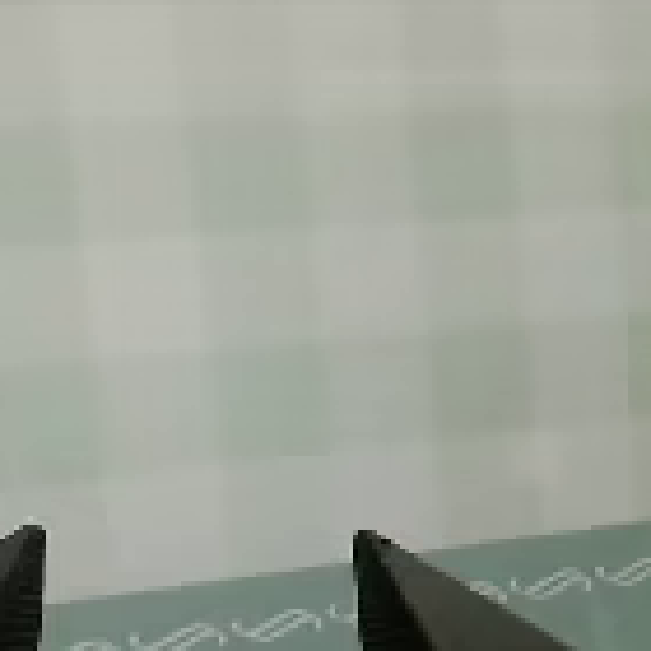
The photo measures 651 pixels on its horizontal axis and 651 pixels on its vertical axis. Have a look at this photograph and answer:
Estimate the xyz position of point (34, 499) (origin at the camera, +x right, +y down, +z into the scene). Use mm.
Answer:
(-92, 55, 347)

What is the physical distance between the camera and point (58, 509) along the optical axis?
349 mm

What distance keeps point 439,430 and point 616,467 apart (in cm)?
7.2

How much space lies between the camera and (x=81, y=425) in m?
0.352

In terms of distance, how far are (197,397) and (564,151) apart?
0.161 meters

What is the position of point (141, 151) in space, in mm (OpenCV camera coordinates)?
(-59, -57, 363)

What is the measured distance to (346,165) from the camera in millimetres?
386

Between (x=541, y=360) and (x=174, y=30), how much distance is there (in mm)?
171

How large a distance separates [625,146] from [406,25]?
0.305 feet

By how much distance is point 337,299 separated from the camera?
1.257 feet

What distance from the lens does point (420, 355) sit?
393mm

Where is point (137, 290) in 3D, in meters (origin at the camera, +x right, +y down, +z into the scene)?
(-0.061, -0.011, 0.360)

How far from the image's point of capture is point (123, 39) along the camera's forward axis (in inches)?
14.30

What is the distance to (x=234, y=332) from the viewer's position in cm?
37.1

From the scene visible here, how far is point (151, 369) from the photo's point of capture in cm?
36.1

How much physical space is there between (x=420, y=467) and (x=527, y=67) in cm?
14.7

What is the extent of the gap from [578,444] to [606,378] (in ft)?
0.085

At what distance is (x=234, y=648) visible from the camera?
1.208 feet
